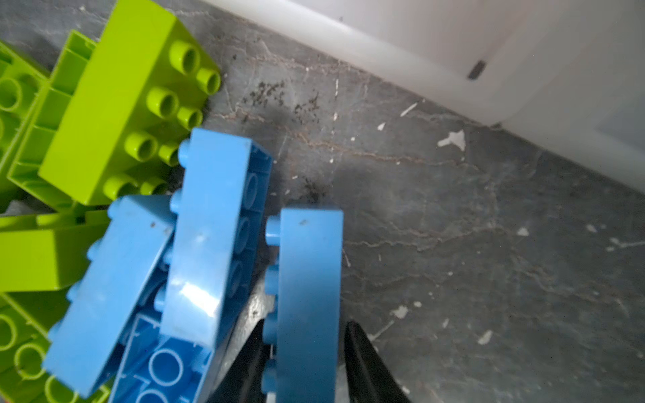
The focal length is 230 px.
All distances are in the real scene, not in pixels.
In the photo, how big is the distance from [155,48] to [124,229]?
5.4 centimetres

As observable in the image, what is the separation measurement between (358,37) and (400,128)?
0.043m

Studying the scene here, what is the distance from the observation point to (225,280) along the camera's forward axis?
7.1 centimetres

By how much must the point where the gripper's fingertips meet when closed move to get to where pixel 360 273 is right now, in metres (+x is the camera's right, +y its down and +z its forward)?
(0.023, -0.021, 0.005)

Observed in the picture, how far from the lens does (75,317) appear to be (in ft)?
0.245

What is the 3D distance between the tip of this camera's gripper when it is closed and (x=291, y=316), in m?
0.030

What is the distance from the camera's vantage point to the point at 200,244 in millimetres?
71

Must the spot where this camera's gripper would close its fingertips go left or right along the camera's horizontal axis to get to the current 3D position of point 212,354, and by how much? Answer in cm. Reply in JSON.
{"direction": "left", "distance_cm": 3.4}

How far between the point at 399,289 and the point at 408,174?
1.85 inches

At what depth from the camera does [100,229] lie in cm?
8.9

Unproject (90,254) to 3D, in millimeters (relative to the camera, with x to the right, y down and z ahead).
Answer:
(-74, 17, 76)

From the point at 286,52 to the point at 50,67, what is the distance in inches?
4.38

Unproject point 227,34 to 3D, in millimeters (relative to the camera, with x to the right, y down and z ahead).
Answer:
(-36, -69, 99)

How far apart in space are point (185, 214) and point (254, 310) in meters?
0.055

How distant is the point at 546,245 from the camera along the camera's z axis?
9.4 cm

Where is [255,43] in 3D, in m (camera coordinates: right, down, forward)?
(-0.024, -0.065, 0.098)

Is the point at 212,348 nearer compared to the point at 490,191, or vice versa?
the point at 212,348

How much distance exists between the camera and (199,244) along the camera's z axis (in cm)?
7.1

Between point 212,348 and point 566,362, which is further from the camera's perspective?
point 566,362

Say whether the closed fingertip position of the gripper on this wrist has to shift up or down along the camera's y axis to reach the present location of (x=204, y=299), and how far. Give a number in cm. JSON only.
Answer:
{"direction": "up", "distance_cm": 2.1}

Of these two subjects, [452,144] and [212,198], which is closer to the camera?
[212,198]

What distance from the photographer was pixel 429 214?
0.317 ft

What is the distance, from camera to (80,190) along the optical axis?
0.239ft

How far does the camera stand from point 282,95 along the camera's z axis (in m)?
0.099
